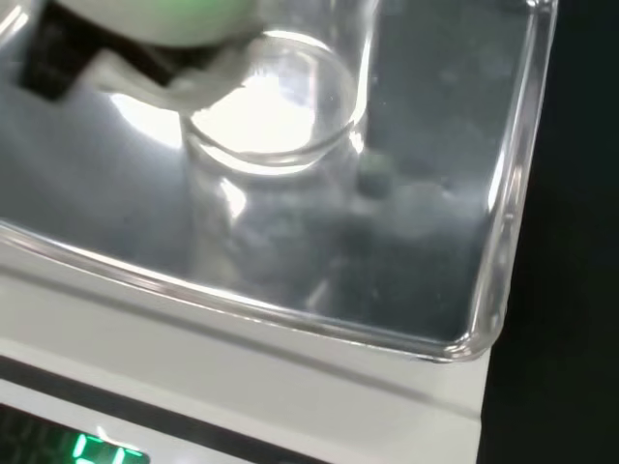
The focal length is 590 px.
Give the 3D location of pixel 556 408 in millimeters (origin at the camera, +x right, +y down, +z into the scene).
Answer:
(85, 62, 209)

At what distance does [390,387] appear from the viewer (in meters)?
0.177

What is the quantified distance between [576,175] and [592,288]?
5.4 centimetres

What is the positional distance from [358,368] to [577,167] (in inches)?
5.85

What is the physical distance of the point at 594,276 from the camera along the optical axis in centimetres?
23.5

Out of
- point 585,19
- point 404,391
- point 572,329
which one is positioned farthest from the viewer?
point 585,19

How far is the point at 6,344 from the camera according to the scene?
0.593 feet

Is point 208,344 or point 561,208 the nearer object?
point 208,344

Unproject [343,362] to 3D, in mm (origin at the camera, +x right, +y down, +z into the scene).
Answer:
(10, 40, 181)

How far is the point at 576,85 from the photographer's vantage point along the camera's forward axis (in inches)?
11.24

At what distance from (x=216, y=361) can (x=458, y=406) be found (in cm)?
7.4

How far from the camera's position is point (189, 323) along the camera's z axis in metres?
0.185

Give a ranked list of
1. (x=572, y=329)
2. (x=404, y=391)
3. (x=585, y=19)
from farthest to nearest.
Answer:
(x=585, y=19), (x=572, y=329), (x=404, y=391)

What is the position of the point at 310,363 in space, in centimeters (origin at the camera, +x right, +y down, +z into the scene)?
(0.0, 4.0, 18.0)

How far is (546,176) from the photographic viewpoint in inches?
10.18

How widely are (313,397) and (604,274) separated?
0.440ft

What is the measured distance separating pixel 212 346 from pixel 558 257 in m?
0.144

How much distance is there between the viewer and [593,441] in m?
0.203

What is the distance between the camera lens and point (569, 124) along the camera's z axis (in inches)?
10.78

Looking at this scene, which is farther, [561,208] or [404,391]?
[561,208]

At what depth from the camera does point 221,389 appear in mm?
177

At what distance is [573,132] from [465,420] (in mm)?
158

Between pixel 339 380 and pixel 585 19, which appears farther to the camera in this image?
pixel 585 19
